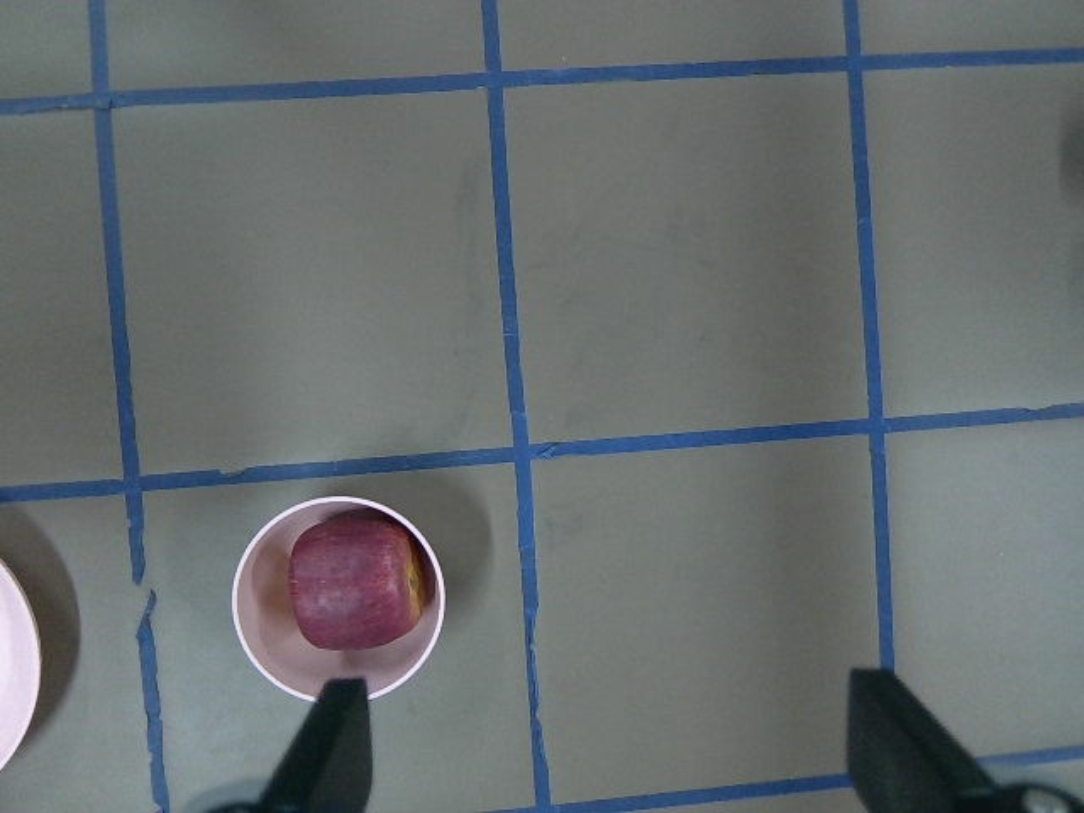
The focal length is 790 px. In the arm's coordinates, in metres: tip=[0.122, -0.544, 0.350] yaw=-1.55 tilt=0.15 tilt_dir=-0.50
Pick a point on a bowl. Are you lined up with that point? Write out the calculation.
Bowl: pixel (298, 668)
Going straight down, the gripper lands at: (529, 514)
Offset right in the picture ≈ -0.142 m
Offset up in the picture ≈ -0.085 m
Picture right, in the arm's axes = (cos(yaw), sin(yaw)) = (cos(-1.55), sin(-1.55)) = (0.021, -1.000)
Picture up, in the arm's axes = (-sin(yaw), cos(yaw)) = (1.000, 0.021)
Move = offset right × picture right + offset up × picture up = -0.142 × (0.021, -1.000) + (-0.085) × (1.000, 0.021) = (-0.088, 0.140) m
New position = tip + move = (0.122, -0.544) + (-0.088, 0.140) = (0.034, -0.404) m
Distance to move = √((-0.088)² + 0.140²) = 0.165 m
Lined up (within 0.02 m)? 0.165 ≥ 0.02, so no
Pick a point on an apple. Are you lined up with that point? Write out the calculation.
Apple: pixel (356, 563)
Going straight down, the gripper lands at: (529, 514)
Offset right in the picture ≈ -0.099 m
Offset up in the picture ≈ -0.017 m
Picture right, in the arm's axes = (cos(yaw), sin(yaw)) = (cos(-1.55), sin(-1.55)) = (0.021, -1.000)
Picture up, in the arm's axes = (-sin(yaw), cos(yaw)) = (1.000, 0.021)
Move = offset right × picture right + offset up × picture up = -0.099 × (0.021, -1.000) + (-0.017) × (1.000, 0.021) = (-0.019, 0.099) m
New position = tip + move = (0.122, -0.544) + (-0.019, 0.099) = (0.103, -0.445) m
Distance to move = √((-0.019)² + 0.099²) = 0.101 m
Lined up (within 0.02 m)? 0.101 ≥ 0.02, so no
